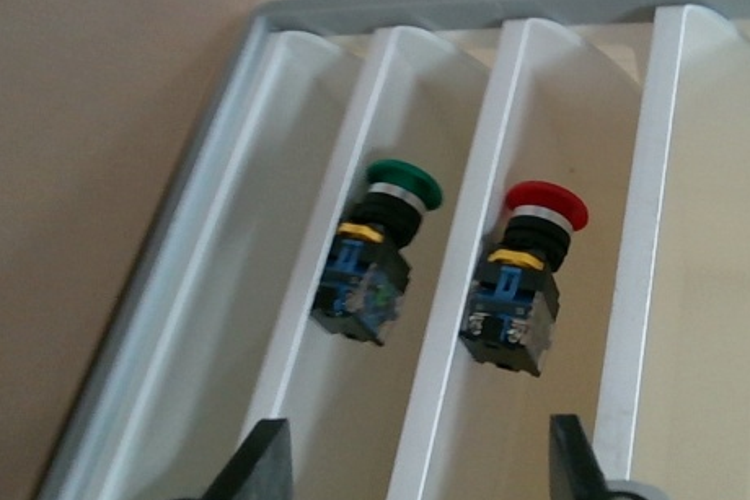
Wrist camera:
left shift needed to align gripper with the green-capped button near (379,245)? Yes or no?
Yes.
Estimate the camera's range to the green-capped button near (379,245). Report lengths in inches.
I'd estimate 10.2 inches.
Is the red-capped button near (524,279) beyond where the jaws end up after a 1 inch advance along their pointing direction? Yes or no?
Yes.
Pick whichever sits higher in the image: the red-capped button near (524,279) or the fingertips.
The red-capped button near (524,279) is higher in the image.
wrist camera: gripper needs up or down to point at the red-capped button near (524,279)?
It has to go up to point at the red-capped button near (524,279).
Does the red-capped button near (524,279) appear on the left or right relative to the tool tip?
Right for the red-capped button near (524,279).
